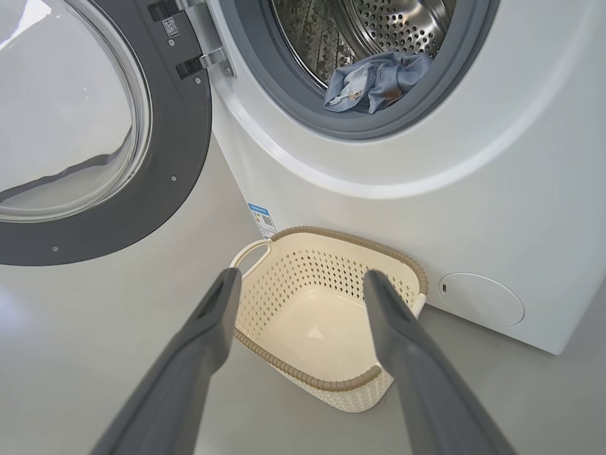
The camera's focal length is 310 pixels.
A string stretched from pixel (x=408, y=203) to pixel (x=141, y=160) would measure 373 mm.
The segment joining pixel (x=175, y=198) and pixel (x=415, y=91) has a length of 381 mm.
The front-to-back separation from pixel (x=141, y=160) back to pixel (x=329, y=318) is 110 mm.
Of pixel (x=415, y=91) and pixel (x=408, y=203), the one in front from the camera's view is pixel (x=415, y=91).
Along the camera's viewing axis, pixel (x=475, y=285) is 390 mm out.
